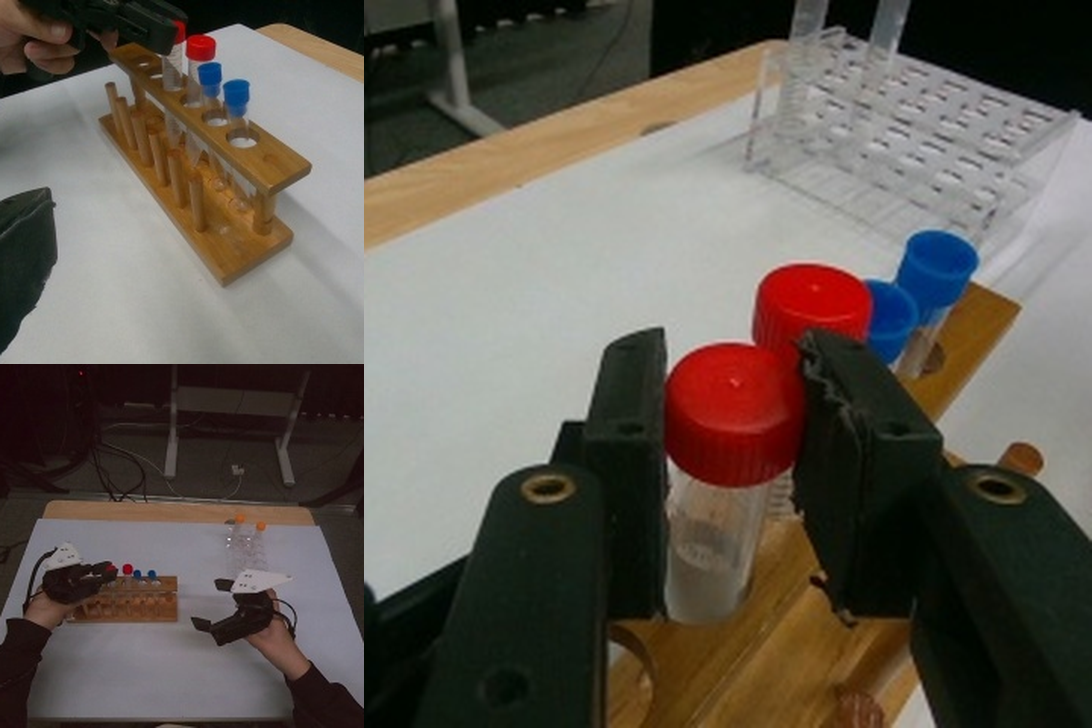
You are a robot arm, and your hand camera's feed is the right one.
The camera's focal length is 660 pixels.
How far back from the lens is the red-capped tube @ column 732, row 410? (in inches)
3.6 inches
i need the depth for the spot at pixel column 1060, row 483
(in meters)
0.272 meters
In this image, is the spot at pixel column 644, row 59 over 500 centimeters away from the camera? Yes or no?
No
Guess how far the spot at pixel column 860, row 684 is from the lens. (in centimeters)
16.9 centimeters
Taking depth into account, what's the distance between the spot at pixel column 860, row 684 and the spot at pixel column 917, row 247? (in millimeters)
109 millimeters
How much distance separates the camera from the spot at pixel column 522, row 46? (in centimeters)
213.5 centimeters
